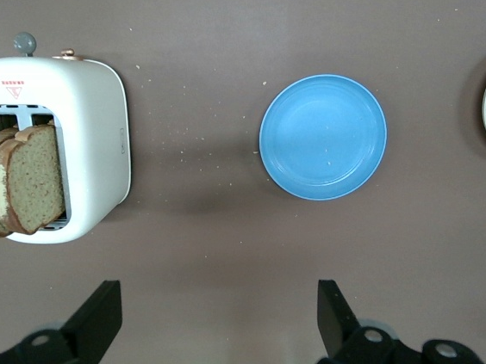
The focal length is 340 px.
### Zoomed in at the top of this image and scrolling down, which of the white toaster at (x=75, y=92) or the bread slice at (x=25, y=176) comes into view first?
the white toaster

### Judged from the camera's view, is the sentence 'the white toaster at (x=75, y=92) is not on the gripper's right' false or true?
true

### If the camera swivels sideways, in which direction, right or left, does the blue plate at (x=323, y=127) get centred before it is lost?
right

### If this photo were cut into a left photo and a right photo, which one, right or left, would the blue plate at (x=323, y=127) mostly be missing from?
left

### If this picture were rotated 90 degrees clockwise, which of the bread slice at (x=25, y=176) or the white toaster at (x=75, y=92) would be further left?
the bread slice

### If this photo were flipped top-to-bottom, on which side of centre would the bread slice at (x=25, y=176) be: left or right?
left

